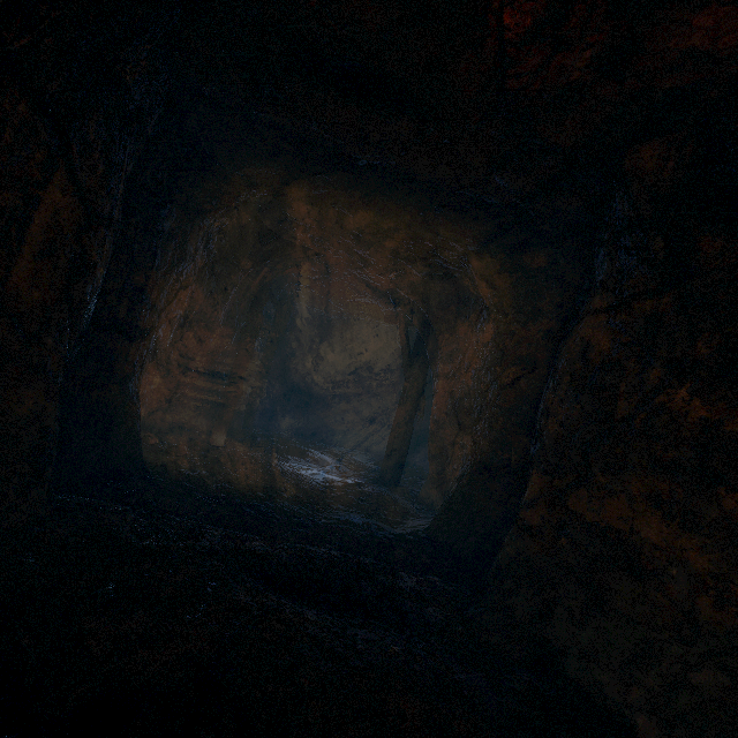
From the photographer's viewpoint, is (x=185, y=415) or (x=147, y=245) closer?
(x=147, y=245)

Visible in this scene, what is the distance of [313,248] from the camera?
24.4ft

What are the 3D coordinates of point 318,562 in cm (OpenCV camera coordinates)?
(-48, 183, 350)

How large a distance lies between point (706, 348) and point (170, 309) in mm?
6312

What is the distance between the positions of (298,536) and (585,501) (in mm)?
3064

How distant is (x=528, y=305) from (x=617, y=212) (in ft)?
5.51

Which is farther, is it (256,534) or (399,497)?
(399,497)

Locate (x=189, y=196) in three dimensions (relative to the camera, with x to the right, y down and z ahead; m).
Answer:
(-2.50, -2.40, 5.14)

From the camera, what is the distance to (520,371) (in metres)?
4.93

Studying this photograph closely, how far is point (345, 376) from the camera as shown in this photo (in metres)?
13.8

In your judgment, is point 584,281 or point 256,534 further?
point 584,281

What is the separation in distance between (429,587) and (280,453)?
6152mm

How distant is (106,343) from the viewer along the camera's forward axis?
13.8ft

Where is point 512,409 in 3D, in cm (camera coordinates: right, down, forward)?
(188, 54, 484)

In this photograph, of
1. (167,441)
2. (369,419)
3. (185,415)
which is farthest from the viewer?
(369,419)

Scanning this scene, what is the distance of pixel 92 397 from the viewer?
4.20 meters

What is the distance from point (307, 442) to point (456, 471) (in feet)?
20.1

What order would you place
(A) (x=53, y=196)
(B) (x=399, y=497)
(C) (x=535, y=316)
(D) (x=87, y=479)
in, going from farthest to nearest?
(B) (x=399, y=497)
(C) (x=535, y=316)
(D) (x=87, y=479)
(A) (x=53, y=196)

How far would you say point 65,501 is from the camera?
11.3 ft

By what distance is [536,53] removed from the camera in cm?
272

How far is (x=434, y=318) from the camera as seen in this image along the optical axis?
7961 millimetres

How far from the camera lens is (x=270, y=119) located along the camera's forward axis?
166 inches

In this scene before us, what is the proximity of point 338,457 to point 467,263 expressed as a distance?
6.50 m
